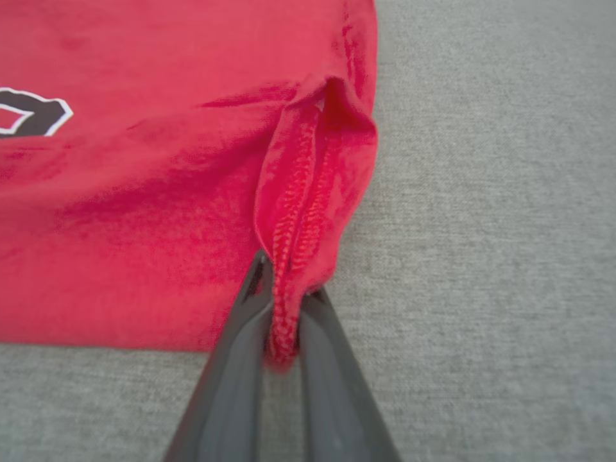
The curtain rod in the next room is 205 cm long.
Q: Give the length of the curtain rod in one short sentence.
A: The curtain rod is 205 cm long.
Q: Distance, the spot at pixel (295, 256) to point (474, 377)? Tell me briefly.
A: Around 59 millimetres.
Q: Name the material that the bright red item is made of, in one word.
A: Fabric
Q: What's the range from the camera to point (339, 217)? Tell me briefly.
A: 100 millimetres from the camera.
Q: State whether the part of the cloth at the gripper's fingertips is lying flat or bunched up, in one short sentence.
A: It is bunched up.
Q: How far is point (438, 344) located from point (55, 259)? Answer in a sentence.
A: I get 121 millimetres.
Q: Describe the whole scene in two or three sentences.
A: A red piece of cloth, possibly a garment, lies on a plain grey surface, with part of a black, white and red printed design visible at the left. Dark gripper fingers reach in from the bottom and hold a bunched-up part of its edge. The rest of the grey surface is empty.
